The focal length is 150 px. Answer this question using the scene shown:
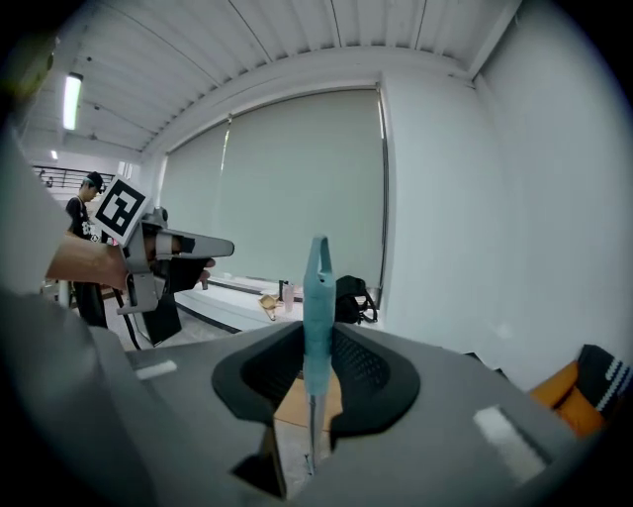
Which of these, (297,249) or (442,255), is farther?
(297,249)

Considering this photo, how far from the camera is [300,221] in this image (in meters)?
1.262

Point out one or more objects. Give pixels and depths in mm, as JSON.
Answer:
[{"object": "handle", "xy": [317, 286], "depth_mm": 93}]

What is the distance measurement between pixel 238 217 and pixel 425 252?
5.426 ft

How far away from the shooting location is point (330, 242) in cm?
122.8

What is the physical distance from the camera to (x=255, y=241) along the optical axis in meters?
1.377

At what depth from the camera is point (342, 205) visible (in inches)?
46.38

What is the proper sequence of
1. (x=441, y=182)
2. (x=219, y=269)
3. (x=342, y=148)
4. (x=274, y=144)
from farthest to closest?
1. (x=219, y=269)
2. (x=274, y=144)
3. (x=342, y=148)
4. (x=441, y=182)

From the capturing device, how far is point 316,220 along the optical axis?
1234mm

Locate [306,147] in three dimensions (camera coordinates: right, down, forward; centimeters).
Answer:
(-10.7, -93.5, 118.1)

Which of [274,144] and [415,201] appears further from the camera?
[274,144]

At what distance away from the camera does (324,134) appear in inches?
44.60

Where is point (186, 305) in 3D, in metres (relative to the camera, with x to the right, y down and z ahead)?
(-1.767, 0.733, 1.550)

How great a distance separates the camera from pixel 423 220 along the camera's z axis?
2.772 ft

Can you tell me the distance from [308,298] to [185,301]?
2369mm

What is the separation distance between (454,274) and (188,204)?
2.945 m

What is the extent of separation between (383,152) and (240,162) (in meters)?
1.403

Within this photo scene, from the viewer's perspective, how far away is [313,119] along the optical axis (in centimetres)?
113.4
